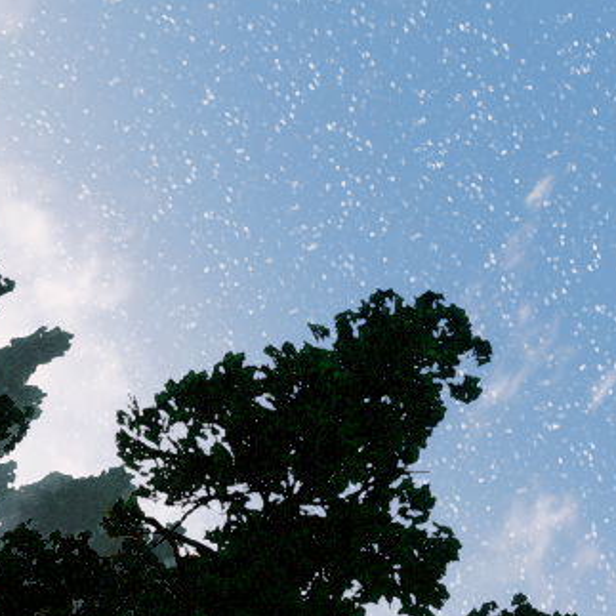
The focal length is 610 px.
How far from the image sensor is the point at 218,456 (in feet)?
99.0

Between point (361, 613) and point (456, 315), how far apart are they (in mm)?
27335

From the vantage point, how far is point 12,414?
58430mm

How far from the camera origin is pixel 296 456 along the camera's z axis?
124 feet

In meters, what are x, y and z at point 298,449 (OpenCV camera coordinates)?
(-0.55, 9.27, 38.27)

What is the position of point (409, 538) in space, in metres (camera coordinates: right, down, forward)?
(5.05, 11.59, 28.75)

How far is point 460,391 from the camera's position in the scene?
44.9m

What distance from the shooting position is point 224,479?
3565 centimetres

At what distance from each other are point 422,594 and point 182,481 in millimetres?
15009

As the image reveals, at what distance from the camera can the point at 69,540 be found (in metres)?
42.1

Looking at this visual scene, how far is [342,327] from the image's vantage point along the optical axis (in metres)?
40.6

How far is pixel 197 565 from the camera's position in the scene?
115ft

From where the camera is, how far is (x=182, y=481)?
3455 centimetres

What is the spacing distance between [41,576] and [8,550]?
34.9 feet

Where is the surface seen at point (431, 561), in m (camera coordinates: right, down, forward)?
(6.56, 13.49, 30.26)
